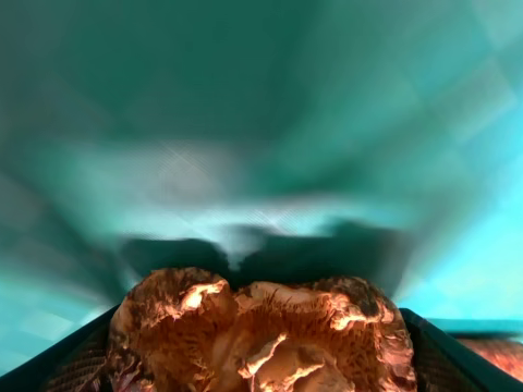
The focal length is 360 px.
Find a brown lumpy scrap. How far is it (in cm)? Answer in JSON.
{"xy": [312, 337], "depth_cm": 8.1}
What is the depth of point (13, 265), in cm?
8.3
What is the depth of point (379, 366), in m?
0.078
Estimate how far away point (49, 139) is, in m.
0.063
